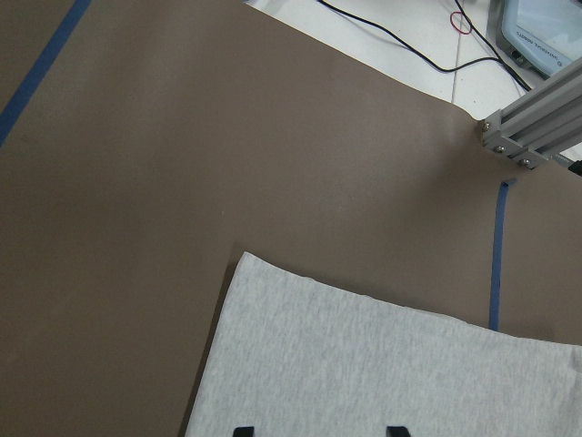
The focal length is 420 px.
<question>Please estimate how far point <145, 384> lies from point <116, 70>. (in m) No need to be exact. Digits only.</question>
<answer>0.22</answer>
<question>What depth does the camera see point <151, 342> at, in m? No need to be exact. Digits only.</question>
<answer>0.26</answer>
<question>Can you tell if point <177, 115> is closer to the camera than point <145, 384>?</question>
<answer>No.</answer>
<question>I want to know how far point <192, 248> is from the camera. (in m) No need to be exact. Digits only.</question>
<answer>0.29</answer>
<question>So how far is point <139, 116> from point <177, 115>, in m? No need to be exact. Digits only.</question>
<answer>0.03</answer>
<question>How far is point <116, 70> from me, looking through this camera, in m? No need to be exact. Digits only.</question>
<answer>0.31</answer>
<question>Please tell me the depth of point <195, 290> as seen from the camera. (in m) No need to be exact. Digits only.</question>
<answer>0.28</answer>
<question>Check whether the distance from the camera to point <139, 116> exceeds 0.55 m.</question>
<answer>No.</answer>
